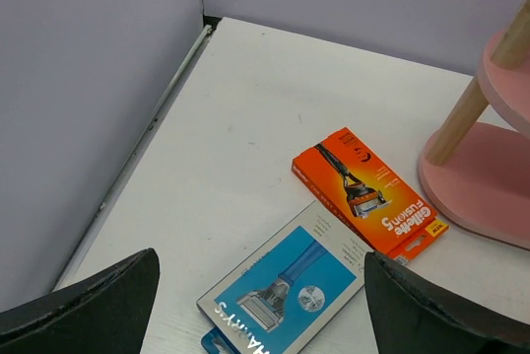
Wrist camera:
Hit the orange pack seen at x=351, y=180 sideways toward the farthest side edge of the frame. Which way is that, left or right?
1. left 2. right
1
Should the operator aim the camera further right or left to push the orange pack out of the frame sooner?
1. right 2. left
2
